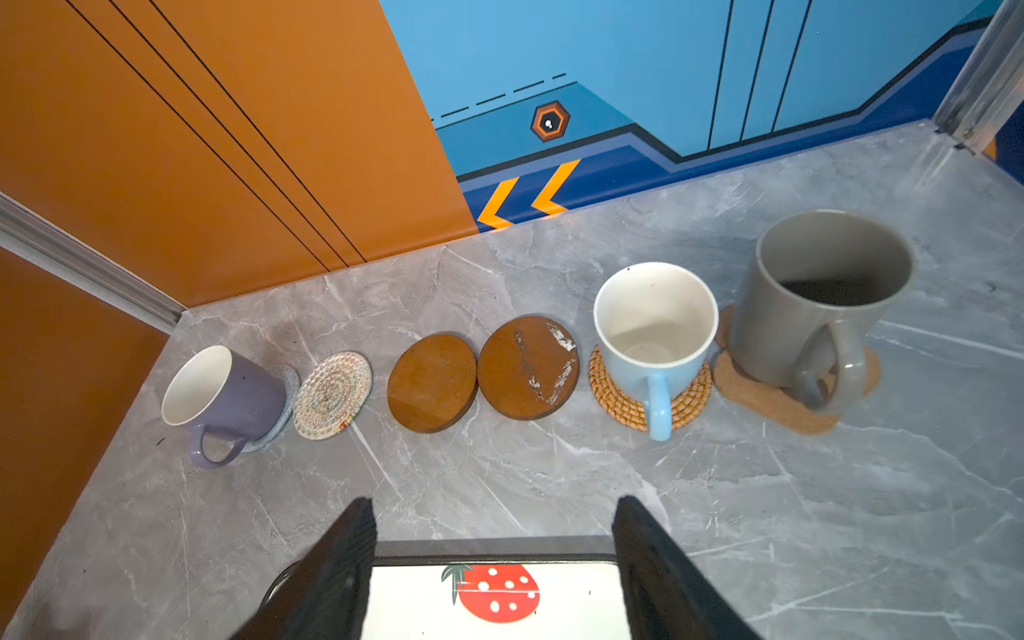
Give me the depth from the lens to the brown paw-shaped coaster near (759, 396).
304 mm.
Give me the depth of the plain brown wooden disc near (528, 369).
375 mm.
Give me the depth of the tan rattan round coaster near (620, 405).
334 mm.
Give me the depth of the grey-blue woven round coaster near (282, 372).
489 mm.
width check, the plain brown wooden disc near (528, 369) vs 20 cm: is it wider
No.
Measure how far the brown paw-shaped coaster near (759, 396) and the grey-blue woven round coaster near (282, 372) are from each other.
547 mm.
